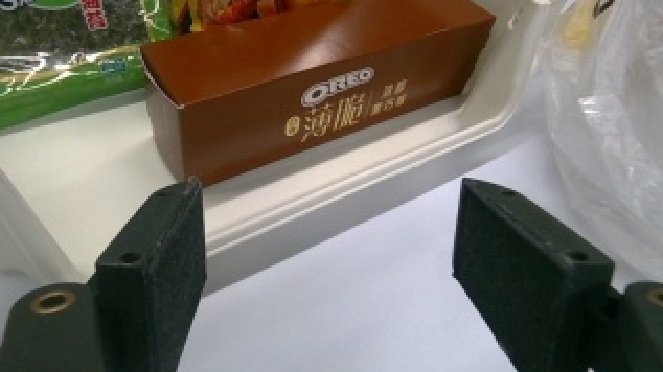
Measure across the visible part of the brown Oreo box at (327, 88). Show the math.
True size ≈ 6.5 cm
Endpoints: (304, 9), (341, 133)
Apparent size = √((341 − 304)² + (133 − 9)²) = 129 px
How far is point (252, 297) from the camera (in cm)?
18.4
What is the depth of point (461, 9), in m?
0.246
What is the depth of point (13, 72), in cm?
22.4
